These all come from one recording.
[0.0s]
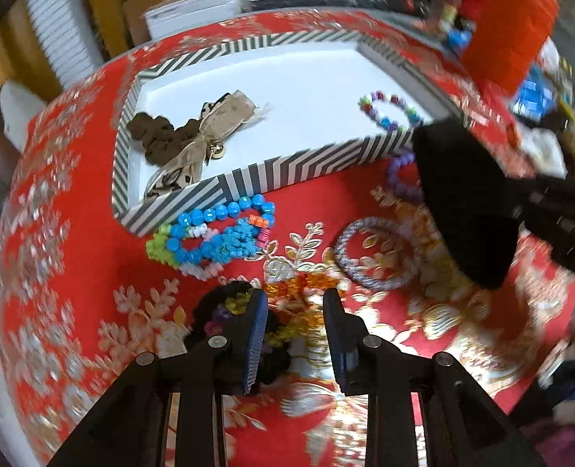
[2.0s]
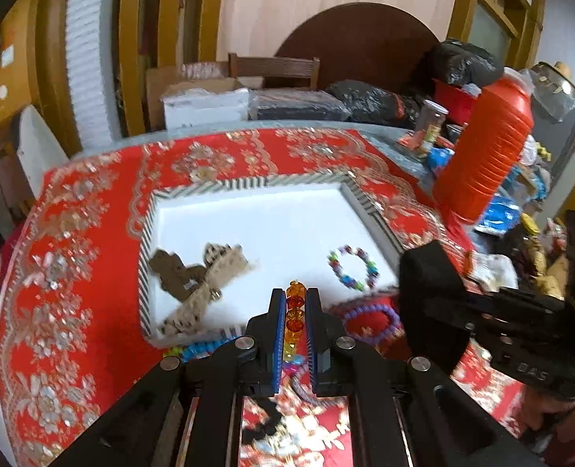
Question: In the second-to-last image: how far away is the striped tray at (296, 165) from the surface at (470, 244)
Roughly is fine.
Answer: Approximately 120 millimeters

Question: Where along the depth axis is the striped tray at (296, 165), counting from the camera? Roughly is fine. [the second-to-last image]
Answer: Approximately 157 millimeters

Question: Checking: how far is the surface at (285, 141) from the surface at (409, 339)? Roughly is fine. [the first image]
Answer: Approximately 183 millimeters

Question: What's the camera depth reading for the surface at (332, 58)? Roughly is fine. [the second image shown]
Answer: Approximately 970 millimeters

